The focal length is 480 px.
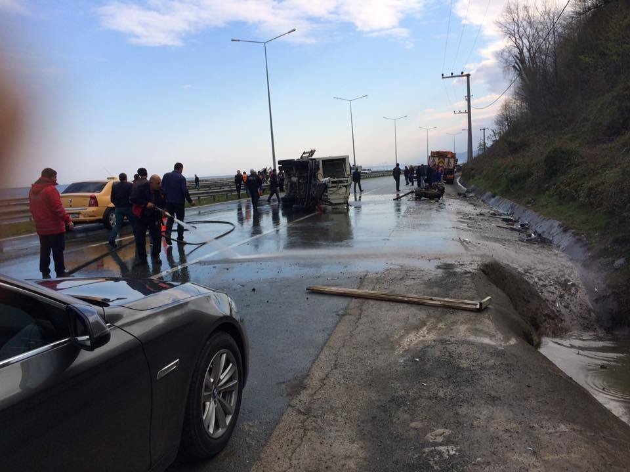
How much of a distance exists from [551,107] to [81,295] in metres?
41.0

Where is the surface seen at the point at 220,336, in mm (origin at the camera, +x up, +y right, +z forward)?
(-682, -637, 3275)

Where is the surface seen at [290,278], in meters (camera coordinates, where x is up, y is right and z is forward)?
(-0.71, -0.41, 7.97)

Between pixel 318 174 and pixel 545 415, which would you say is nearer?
pixel 545 415

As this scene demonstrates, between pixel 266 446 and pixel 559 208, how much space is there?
14435 mm

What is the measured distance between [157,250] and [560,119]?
3047 centimetres

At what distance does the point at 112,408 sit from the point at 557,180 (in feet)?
59.4

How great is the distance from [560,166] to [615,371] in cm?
1452

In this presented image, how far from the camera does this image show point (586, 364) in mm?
5691

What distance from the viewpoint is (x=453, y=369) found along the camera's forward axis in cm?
429

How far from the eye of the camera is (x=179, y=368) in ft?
9.06

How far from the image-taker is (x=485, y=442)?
10.4 ft

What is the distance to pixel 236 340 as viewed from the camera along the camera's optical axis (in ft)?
11.7

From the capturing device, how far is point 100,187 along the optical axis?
15961 millimetres

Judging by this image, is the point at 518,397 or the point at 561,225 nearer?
the point at 518,397

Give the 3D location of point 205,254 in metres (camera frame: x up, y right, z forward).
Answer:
(-0.40, -2.43, 10.69)

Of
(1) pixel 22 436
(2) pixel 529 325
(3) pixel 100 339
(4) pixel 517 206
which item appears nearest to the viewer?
(1) pixel 22 436

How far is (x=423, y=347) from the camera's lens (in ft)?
15.8

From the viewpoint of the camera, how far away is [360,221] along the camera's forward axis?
52.9 ft

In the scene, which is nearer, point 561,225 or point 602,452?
point 602,452

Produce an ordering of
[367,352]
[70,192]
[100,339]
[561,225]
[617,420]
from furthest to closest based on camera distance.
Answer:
[70,192], [561,225], [367,352], [617,420], [100,339]

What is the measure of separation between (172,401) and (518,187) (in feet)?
76.4

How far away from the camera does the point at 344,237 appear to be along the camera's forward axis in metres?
12.5
